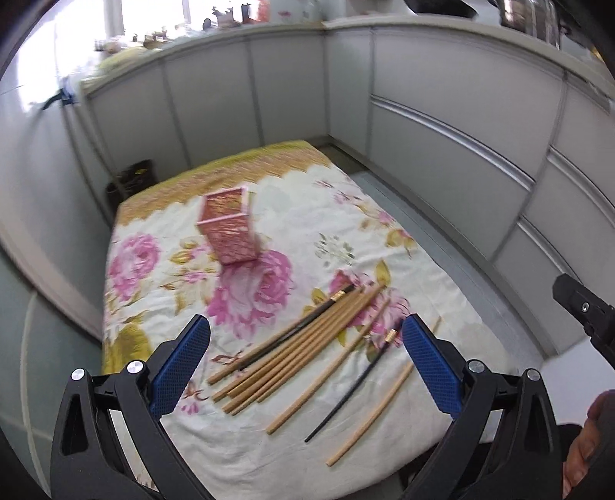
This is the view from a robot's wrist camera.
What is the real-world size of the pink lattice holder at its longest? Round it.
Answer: The span of the pink lattice holder along its longest direction is 5 inches.
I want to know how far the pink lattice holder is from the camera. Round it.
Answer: The distance between the lens and the pink lattice holder is 14 inches.
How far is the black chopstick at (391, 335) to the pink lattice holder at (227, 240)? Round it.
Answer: The pink lattice holder at (227, 240) lies at a distance from the black chopstick at (391, 335) of about 11 inches.
